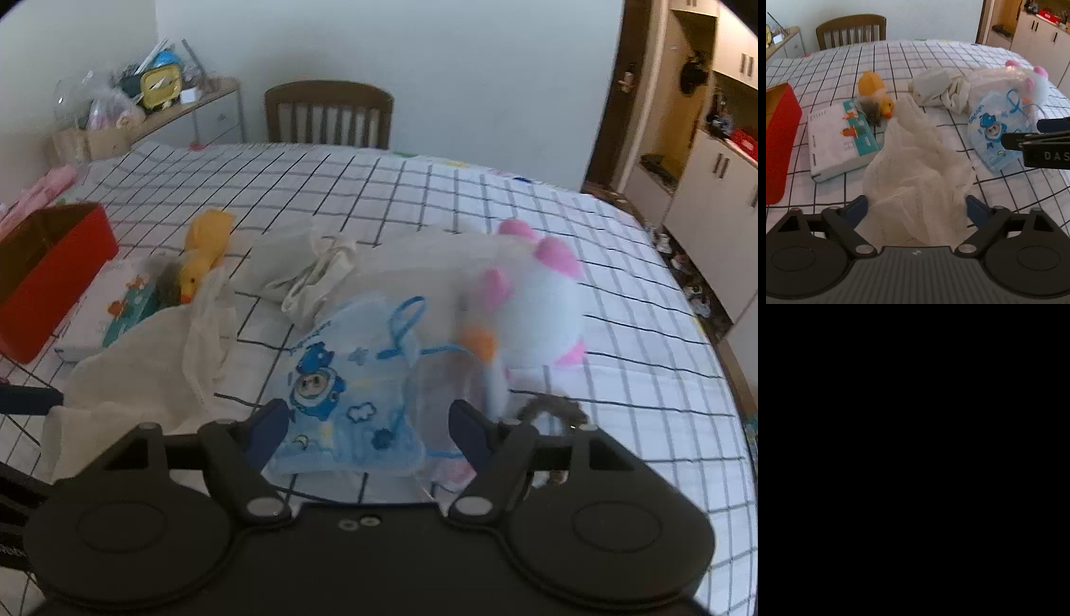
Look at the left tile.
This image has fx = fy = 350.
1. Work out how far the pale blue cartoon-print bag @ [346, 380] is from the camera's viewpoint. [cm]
19 cm
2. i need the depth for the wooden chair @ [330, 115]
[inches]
40 in
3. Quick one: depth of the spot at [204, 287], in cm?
24 cm
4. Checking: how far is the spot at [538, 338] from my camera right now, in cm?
19 cm
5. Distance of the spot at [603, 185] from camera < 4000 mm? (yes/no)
yes
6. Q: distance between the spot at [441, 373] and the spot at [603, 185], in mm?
3141 mm
